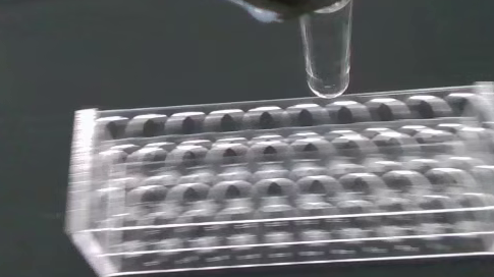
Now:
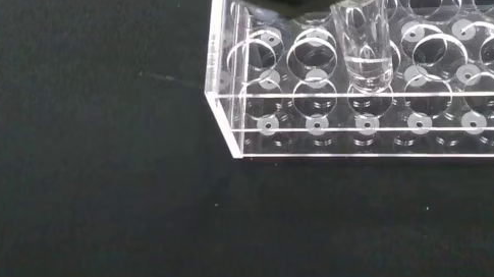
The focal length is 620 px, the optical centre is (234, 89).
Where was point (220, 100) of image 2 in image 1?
[91, 233]
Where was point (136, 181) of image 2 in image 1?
out of view
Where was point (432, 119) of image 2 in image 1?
[250, 238]
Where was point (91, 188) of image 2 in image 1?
out of view
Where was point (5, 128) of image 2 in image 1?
out of view
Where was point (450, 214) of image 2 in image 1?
out of view
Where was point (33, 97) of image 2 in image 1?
out of view
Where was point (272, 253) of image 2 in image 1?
out of view
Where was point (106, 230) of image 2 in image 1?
out of view
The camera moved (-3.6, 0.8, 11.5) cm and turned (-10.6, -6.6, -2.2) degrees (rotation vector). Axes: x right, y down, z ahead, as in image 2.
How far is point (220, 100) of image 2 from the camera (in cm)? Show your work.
Match in image 1: (91, 233)
Lens distortion: small
With the camera's turn undone = (91, 233) rotated by (10.6, 6.6, 2.2) degrees = (164, 110)
Disparity in x = 164 - 220 = -56 px
Pixels from centre = 164 - 234 = -70 px
Depth = (focal length × move right - pixels from centre × move ahead) / disparity = (620 × (-3.6) - (-70) × 11.5) / (-56) = (-2232 - (-805)) / (-56) = -1427 / (-56) = 25.5 cm
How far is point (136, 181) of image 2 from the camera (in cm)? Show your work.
Match in image 1: out of view, so can't triangulate
Depth by eye ≈ 30.8 cm
